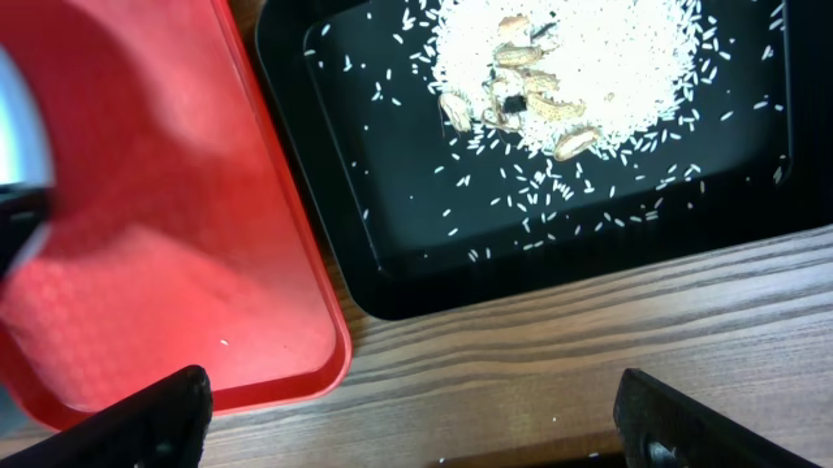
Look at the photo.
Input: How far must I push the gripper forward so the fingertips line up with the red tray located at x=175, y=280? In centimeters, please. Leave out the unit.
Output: 18.8
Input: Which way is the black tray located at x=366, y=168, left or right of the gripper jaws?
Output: left
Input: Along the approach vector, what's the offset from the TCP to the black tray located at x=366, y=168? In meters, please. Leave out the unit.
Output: 0.181
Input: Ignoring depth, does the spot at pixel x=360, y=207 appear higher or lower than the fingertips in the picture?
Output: higher
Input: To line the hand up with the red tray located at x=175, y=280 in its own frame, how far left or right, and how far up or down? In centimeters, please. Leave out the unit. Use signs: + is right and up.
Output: -17.3, -8.6
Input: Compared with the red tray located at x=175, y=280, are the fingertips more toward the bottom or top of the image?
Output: bottom
